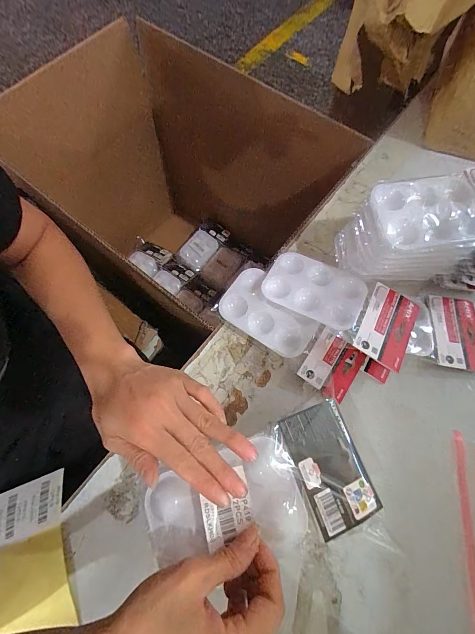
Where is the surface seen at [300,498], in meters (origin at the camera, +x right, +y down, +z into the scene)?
(0.052, 0.150, 0.255)

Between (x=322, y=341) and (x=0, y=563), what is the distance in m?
0.430

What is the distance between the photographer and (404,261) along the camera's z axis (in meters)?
0.353

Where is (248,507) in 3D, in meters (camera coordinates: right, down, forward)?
(0.009, 0.150, 0.242)

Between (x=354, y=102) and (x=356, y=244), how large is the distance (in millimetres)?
469

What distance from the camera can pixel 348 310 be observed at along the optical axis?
1.228ft

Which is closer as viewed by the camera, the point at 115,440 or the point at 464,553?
the point at 115,440

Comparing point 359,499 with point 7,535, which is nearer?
point 359,499

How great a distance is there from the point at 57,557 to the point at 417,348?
46.2 centimetres

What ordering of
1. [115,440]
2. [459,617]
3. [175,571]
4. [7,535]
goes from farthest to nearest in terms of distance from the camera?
[7,535]
[459,617]
[115,440]
[175,571]

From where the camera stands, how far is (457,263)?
1.194ft

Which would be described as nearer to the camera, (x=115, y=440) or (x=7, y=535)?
(x=115, y=440)

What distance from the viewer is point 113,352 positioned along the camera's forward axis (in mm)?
286

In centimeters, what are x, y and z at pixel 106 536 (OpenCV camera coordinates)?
(-14.1, 23.6, 33.0)

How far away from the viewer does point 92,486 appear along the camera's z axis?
0.348m

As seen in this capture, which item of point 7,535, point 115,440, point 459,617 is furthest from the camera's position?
point 7,535

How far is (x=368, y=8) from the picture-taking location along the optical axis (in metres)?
0.528

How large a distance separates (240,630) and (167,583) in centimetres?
5.1

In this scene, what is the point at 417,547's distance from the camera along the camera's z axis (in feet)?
1.075

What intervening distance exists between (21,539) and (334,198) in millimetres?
598

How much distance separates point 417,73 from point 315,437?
2.010 feet

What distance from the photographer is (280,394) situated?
0.380 m

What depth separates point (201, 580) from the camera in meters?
0.200
